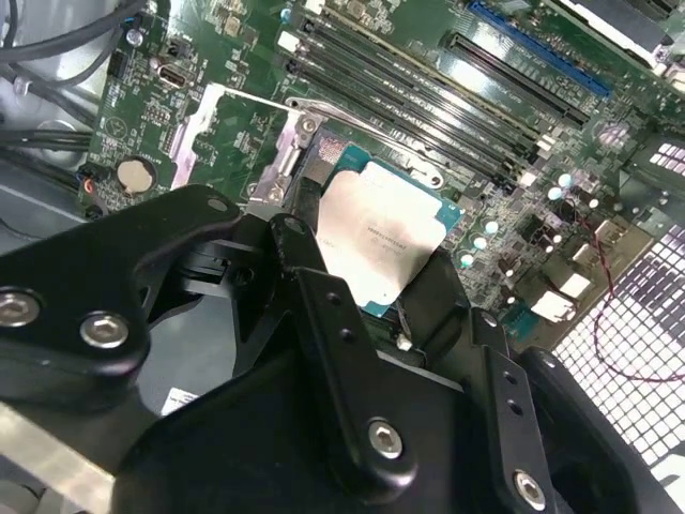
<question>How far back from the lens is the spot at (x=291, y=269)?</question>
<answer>Roughly 9.3 cm from the viewpoint.</answer>
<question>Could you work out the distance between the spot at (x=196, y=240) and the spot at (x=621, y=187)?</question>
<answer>Around 26.7 cm, point to point.</answer>
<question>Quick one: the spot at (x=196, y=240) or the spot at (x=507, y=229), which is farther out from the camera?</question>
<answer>Farther: the spot at (x=507, y=229)</answer>
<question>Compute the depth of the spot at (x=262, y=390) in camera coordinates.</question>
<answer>The camera is 6.9 cm from the spot at (x=262, y=390).</answer>
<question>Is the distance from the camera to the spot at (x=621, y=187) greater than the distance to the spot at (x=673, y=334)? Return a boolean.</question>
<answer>True</answer>
